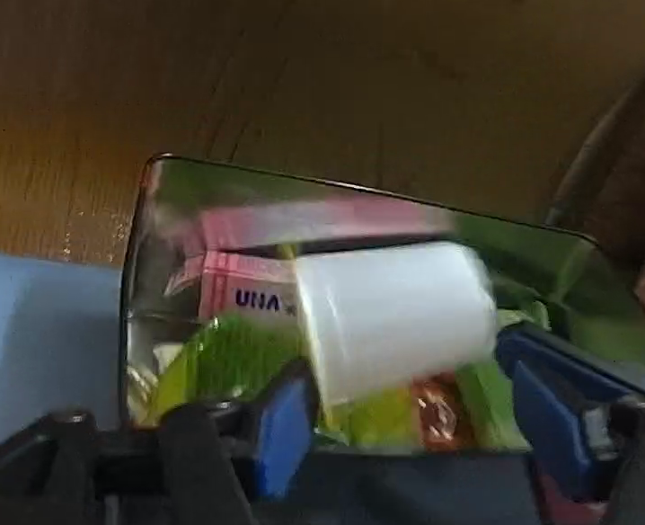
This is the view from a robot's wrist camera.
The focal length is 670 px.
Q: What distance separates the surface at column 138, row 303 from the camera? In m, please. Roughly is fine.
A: 0.18 m.
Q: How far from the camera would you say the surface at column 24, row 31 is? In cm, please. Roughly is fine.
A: 25 cm.
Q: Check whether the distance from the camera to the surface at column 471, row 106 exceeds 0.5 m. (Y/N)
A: N.
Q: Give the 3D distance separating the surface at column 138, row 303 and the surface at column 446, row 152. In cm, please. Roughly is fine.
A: 20 cm.
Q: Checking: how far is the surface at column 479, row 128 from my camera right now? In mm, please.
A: 326 mm.
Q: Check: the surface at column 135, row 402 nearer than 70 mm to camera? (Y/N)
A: N.
